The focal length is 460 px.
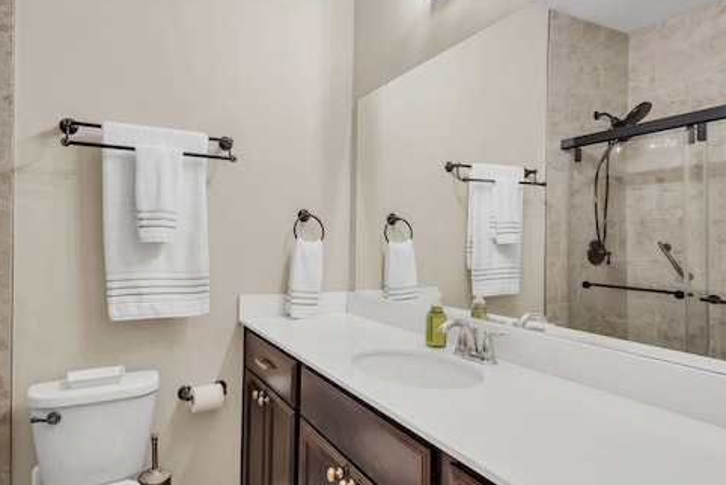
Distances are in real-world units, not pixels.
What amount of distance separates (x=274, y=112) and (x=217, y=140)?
12.3 inches

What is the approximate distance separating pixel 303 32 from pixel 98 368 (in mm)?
1697

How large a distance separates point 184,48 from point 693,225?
1.84 meters

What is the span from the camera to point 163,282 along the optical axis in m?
1.71

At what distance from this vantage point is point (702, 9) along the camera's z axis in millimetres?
1061

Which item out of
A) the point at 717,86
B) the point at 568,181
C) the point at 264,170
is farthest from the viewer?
the point at 264,170

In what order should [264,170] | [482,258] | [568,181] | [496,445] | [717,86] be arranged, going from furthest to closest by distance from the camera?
[264,170] > [482,258] > [568,181] > [717,86] > [496,445]

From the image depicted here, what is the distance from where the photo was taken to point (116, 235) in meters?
1.64

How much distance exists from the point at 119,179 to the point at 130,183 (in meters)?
0.04

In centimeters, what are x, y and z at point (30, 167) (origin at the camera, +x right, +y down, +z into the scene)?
(-121, -27, 159)

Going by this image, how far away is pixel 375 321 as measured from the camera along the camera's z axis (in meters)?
2.04

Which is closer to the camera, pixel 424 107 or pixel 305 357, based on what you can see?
pixel 305 357

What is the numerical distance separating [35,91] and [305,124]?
42.3 inches

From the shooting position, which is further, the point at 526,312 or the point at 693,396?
the point at 526,312

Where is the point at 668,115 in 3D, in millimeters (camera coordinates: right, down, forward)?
(687, -289, 1099)

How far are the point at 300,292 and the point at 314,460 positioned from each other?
81cm

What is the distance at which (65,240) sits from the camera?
1.65 meters

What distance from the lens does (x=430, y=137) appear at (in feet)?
6.12

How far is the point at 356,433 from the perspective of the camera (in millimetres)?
1143

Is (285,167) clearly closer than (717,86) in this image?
No

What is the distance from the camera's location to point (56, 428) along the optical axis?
1436mm

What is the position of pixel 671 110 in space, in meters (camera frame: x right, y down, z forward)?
(0.69, -0.30, 1.09)

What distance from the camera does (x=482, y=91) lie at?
5.36 feet
